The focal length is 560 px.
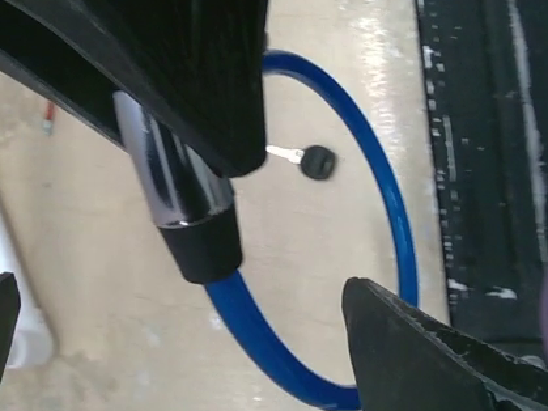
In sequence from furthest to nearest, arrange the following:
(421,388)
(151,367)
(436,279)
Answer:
(151,367) → (436,279) → (421,388)

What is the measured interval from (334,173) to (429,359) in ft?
1.178

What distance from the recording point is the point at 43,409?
1.731ft

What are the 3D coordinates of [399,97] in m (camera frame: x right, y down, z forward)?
(0.094, -0.082, 0.440)

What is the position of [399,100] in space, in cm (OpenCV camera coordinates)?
(9.4, -8.0, 44.0)

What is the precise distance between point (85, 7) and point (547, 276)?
0.366 m

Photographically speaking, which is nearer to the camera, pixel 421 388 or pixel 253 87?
pixel 421 388

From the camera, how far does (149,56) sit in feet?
0.373

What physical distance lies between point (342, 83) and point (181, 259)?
1.091 feet

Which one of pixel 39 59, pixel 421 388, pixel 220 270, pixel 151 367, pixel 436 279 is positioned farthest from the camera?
pixel 151 367

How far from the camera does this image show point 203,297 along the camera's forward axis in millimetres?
480

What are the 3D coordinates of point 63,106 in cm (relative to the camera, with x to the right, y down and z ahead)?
(-5.5, -2.6, 14.0)

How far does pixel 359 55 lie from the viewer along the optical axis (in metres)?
0.454

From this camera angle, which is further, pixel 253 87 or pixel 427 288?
pixel 427 288

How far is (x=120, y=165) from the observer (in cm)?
52.4

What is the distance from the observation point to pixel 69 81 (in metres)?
0.134

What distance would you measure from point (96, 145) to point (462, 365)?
497 mm

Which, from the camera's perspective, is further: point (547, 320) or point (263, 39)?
point (547, 320)

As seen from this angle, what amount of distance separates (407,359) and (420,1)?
0.388m

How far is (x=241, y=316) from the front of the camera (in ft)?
0.563

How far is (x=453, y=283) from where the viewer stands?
41.1 centimetres

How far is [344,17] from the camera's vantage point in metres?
0.461

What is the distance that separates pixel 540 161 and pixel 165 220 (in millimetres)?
324
